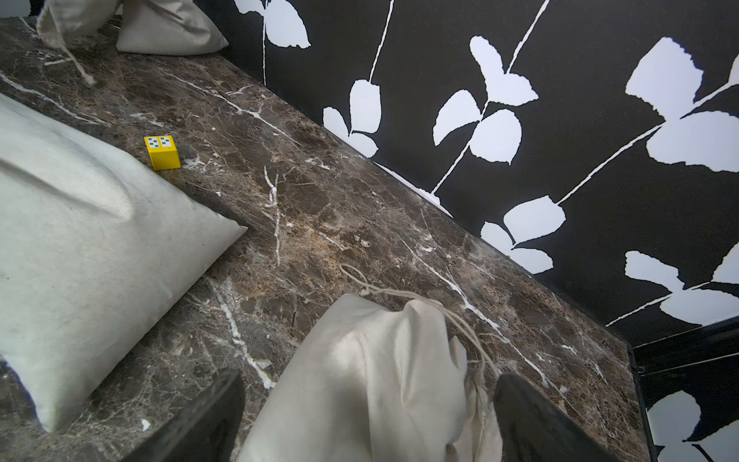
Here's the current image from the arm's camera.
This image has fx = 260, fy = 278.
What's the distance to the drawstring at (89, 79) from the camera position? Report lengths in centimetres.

About 39 cm

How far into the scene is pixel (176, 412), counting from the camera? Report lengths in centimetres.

About 21 cm

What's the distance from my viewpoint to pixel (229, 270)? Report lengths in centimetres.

About 29 cm

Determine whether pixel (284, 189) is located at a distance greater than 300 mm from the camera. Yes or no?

Yes

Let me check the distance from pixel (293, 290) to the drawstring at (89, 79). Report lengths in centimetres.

About 44 cm

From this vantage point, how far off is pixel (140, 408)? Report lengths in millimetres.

About 204 mm

